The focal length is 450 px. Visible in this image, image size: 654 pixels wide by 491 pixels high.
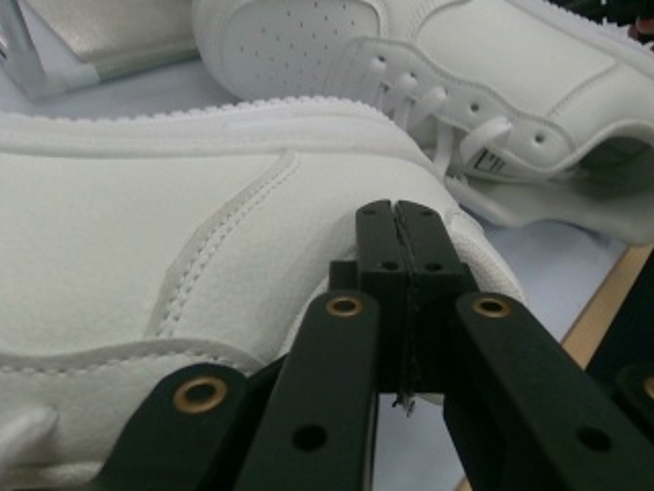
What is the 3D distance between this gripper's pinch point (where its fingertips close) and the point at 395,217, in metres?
0.007

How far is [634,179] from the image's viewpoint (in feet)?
0.766

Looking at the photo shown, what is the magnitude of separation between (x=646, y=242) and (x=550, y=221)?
0.052 metres

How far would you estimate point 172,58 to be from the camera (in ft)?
0.919

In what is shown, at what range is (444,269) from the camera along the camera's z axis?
8.5cm

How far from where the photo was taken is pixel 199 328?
10.3cm

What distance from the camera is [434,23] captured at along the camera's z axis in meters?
0.194

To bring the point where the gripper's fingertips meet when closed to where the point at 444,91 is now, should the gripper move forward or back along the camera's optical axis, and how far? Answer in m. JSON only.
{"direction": "forward", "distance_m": 0.090}

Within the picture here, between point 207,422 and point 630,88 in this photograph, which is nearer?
point 207,422

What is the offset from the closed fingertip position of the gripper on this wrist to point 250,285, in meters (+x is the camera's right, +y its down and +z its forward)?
(-0.032, 0.014, 0.004)

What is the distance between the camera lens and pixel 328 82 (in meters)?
0.216

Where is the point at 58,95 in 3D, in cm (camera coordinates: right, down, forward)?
(-14.2, -8.0, 24.7)

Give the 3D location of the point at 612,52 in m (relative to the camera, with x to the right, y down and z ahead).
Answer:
(0.147, -0.100, 0.216)

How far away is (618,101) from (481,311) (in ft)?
0.589

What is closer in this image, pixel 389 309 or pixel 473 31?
pixel 389 309

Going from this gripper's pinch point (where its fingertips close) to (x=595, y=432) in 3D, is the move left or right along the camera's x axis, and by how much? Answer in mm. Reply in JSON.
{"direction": "right", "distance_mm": 18}

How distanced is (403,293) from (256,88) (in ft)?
0.595

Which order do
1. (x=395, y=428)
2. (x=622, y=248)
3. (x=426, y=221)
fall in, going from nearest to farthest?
(x=426, y=221), (x=395, y=428), (x=622, y=248)

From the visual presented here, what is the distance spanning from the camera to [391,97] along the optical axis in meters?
0.208

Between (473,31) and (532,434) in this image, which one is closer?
(532,434)

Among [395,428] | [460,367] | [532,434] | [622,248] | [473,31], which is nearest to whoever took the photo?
[532,434]

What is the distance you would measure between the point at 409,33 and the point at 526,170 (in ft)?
0.266

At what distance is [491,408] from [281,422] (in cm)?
3.0

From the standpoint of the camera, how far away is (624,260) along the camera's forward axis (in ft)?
0.838

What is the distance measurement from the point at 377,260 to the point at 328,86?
153mm

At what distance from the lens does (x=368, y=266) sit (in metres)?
0.085

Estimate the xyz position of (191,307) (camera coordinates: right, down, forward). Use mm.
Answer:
(-31, 14, 104)
